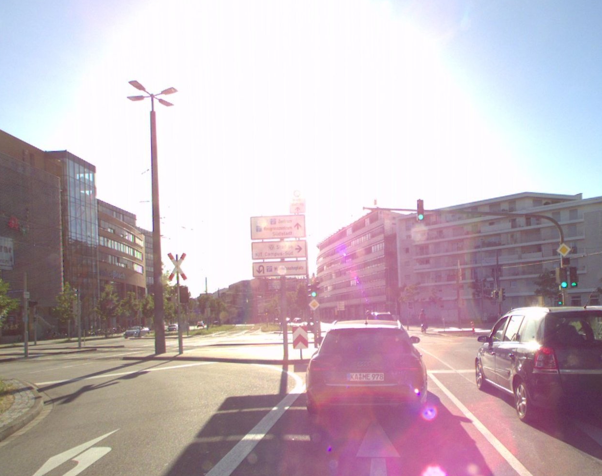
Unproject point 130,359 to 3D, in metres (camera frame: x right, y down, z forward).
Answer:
(-7.34, 5.39, 21.39)

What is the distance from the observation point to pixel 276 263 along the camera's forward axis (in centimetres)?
1707

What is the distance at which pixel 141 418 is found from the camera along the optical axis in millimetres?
7684

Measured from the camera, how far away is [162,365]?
1737 cm

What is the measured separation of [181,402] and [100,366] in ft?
35.1

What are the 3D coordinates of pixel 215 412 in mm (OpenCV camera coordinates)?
(-1382, 2861, 7681)

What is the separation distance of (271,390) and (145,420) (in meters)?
2.70

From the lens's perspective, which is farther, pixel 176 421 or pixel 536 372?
pixel 176 421

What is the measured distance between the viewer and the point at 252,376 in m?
11.9

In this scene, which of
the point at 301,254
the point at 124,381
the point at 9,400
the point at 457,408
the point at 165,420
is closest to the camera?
the point at 457,408

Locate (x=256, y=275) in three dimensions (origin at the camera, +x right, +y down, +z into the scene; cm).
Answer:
(-146, 140, 1714)

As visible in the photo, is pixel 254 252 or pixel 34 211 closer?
pixel 254 252

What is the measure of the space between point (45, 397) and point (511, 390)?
9817 millimetres

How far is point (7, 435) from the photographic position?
7216 mm

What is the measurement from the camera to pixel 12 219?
218 ft

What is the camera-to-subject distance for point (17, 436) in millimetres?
7183

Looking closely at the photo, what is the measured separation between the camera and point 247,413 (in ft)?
23.6

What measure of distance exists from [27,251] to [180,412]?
69.6 metres

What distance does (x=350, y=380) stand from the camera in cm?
611

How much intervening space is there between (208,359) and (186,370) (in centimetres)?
381

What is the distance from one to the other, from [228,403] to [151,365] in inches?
395

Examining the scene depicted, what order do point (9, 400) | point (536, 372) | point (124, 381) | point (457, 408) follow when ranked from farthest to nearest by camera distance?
point (124, 381) > point (9, 400) > point (457, 408) > point (536, 372)

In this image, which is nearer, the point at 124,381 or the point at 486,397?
the point at 486,397
